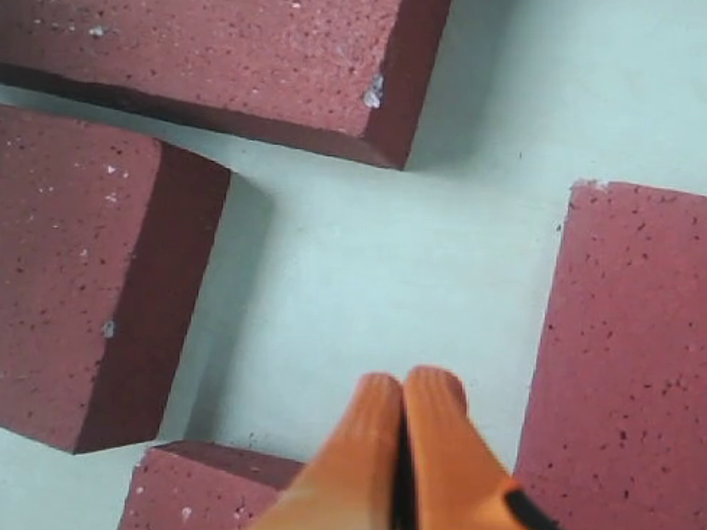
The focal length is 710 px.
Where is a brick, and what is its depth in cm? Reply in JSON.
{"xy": [81, 225], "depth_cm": 27.5}
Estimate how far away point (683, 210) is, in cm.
21.3
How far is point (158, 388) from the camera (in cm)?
29.9
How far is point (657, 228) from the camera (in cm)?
21.4
